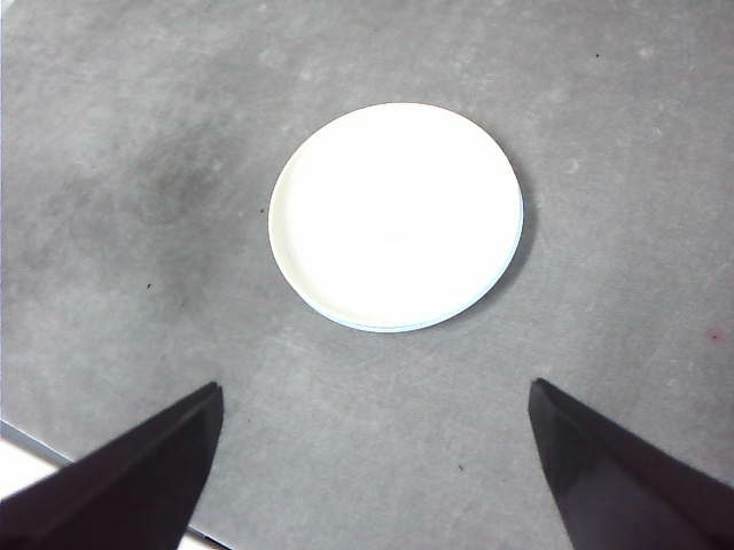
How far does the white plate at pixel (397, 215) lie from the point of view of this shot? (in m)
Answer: 0.444 m
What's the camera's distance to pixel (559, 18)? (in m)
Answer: 0.508 m
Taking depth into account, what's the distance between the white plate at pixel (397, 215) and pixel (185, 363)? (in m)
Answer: 0.216 m
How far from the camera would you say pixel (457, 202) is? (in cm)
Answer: 43.7 cm
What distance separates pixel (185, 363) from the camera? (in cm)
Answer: 42.9 cm
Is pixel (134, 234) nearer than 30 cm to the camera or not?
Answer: No
